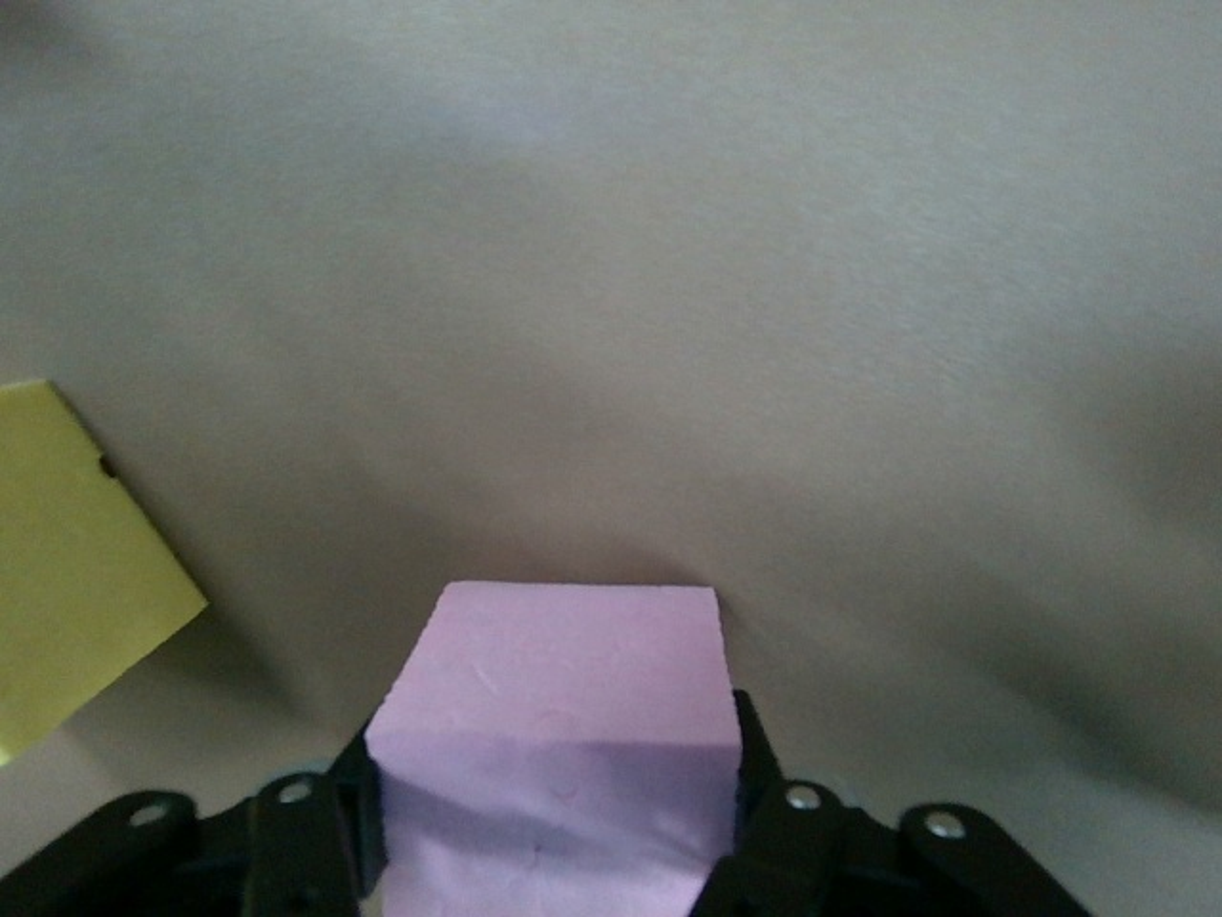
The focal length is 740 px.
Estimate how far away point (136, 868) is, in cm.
9.5
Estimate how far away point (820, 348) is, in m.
0.155
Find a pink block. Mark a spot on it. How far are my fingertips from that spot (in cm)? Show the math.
Where the fingertips would meet: pixel (570, 746), depth ≈ 16.4 cm
Pink block: pixel (554, 734), depth ≈ 12.0 cm
Ahead = object depth - fingertip depth = 12.0 - 16.4 = -4.4 cm
Right of the fingertips ≈ 0.0 cm
Down from the fingertips ≈ -1.9 cm
Distance = √(ahead² + right² + down²) = √((-4.4)² + 0.0² + (-1.9)²) = 4.8 cm
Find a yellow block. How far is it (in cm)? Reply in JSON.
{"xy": [96, 591], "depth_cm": 15.0}
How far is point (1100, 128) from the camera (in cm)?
14.2
